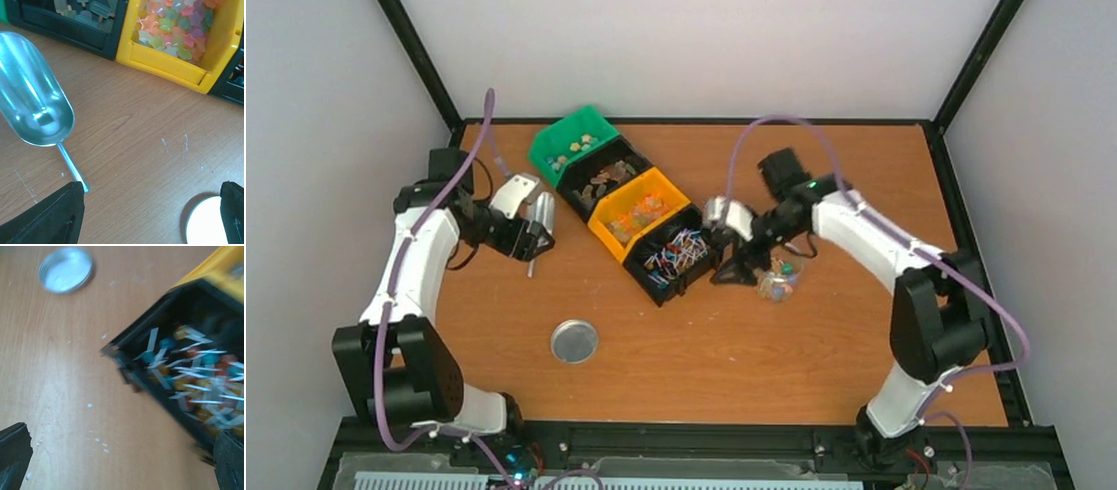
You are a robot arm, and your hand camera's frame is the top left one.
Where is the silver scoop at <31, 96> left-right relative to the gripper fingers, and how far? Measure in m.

left 0.122

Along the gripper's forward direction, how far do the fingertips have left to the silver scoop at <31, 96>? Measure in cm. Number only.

11.7

